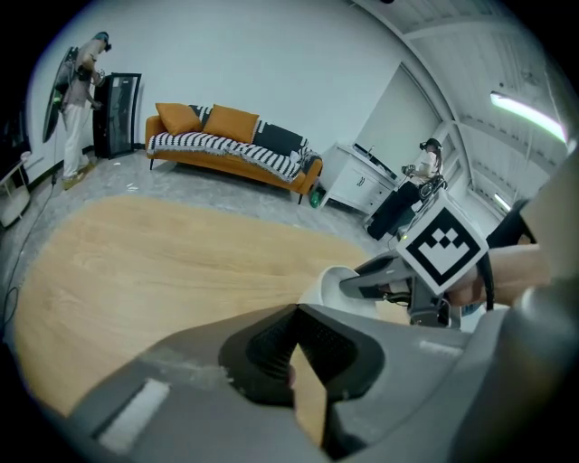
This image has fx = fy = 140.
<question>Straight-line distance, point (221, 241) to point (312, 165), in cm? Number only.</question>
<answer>117</answer>
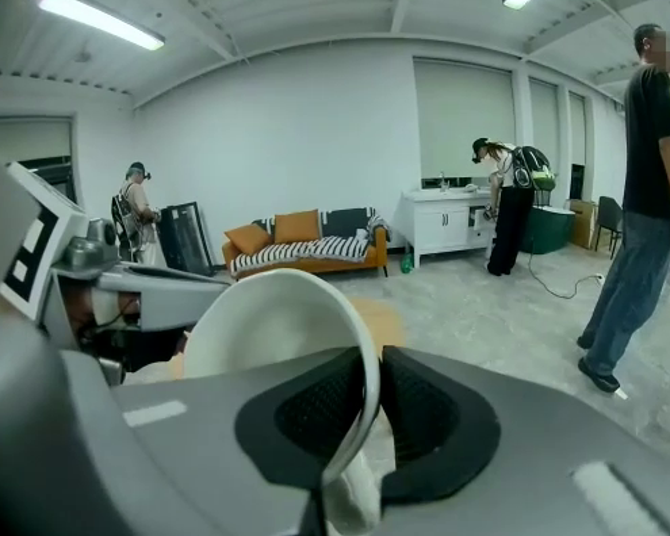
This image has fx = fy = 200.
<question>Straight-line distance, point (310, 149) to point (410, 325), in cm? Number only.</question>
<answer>207</answer>
